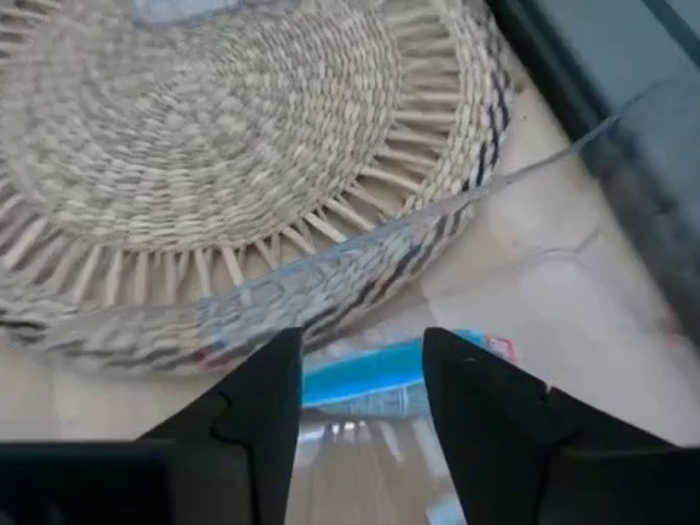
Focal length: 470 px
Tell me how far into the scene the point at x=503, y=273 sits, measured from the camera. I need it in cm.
24.4 cm.
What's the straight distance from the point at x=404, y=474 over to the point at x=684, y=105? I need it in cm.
25.0 cm.
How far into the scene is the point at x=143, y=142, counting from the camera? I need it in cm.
27.2 cm.
